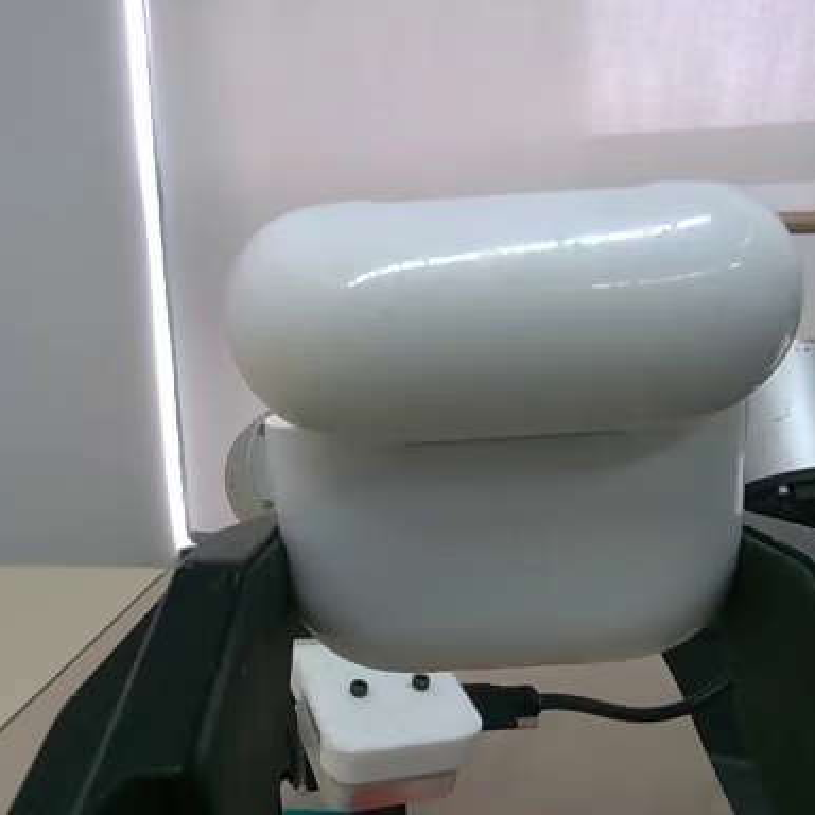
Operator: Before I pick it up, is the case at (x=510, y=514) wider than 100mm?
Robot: no
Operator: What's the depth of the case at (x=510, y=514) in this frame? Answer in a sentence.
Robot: From the viewpoint of this photo, the case at (x=510, y=514) is 86mm away.
